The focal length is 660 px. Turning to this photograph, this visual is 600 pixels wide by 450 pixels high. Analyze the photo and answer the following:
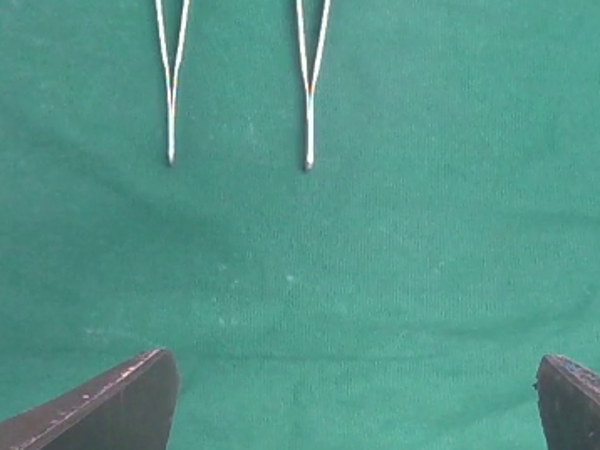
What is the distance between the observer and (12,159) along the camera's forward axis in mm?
252

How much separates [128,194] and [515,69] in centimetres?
17.0

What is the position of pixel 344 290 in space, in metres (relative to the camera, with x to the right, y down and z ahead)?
(0.019, 0.027, 0.272)

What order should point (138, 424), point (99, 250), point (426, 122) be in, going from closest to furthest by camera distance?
point (138, 424) → point (99, 250) → point (426, 122)

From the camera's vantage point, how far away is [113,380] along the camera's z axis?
0.402 ft

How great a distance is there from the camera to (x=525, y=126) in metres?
0.28

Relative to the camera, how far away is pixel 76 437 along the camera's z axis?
0.329 ft

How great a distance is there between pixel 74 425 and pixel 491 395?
8.81 inches

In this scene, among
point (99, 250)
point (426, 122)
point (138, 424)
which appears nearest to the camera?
point (138, 424)

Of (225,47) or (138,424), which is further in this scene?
(225,47)

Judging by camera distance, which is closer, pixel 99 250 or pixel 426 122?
pixel 99 250

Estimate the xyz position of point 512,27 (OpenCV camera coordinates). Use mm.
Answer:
(91, -85, 284)

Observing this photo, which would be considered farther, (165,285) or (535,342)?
(535,342)

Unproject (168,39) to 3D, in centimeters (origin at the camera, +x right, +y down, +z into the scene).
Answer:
(-4.9, -7.0, 26.1)

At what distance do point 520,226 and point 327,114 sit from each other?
0.10 m

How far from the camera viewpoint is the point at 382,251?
0.28 m

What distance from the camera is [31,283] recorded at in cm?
25.3

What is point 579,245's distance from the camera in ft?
0.95

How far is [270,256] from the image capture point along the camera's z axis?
0.27 meters

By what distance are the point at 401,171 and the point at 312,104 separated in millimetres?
46

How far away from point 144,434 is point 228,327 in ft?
0.44

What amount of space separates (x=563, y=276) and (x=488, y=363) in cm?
5.3

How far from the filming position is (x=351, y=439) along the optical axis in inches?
10.75
